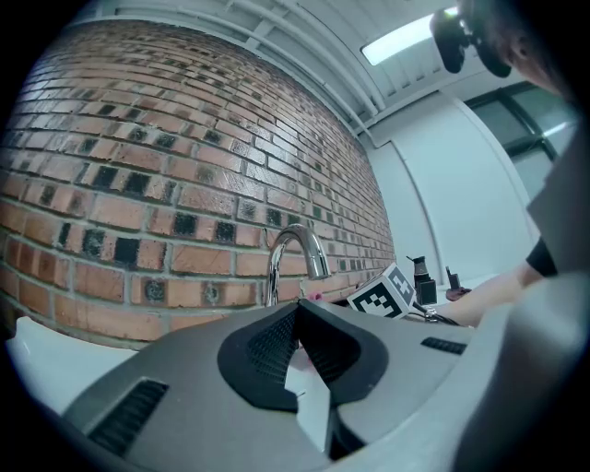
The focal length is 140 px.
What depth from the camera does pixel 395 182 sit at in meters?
1.277

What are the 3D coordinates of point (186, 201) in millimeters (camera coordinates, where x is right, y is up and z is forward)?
(-214, 64, 226)

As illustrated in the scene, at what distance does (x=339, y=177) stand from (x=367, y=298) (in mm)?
683

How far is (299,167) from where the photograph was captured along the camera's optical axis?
486 millimetres

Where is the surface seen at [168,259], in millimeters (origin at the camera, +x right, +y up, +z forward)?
(-220, -44, 187)

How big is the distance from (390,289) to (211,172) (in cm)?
39.5

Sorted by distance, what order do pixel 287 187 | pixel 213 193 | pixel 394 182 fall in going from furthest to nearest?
pixel 394 182, pixel 287 187, pixel 213 193

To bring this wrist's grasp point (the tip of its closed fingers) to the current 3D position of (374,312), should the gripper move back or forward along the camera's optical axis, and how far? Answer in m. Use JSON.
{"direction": "forward", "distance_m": 0.052}

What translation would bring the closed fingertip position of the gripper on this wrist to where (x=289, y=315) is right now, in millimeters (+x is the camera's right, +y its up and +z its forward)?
(-13, -6, -17)

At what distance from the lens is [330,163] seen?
679 mm

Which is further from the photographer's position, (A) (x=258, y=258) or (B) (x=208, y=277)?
(A) (x=258, y=258)

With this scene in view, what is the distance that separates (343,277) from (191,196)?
0.533 m

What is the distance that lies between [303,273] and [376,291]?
0.772 feet

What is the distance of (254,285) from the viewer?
0.929 ft

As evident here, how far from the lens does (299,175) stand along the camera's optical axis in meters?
0.472

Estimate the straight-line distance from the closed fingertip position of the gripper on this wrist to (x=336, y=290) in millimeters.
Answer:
407

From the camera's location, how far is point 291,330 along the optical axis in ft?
0.309

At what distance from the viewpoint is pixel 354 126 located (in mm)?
1524

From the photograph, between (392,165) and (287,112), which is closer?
(287,112)

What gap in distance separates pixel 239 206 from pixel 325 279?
338 mm

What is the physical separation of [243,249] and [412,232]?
1478 mm

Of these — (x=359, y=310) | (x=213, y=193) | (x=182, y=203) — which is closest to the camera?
(x=359, y=310)

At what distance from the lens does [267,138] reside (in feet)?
1.355

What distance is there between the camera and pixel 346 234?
23.46 inches

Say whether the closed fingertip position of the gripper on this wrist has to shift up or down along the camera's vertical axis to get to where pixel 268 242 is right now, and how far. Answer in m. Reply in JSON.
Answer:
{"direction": "up", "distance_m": 0.032}

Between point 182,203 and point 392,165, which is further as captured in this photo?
point 392,165

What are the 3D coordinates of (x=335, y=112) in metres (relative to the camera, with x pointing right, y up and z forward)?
(0.425, 1.342, 1.204)
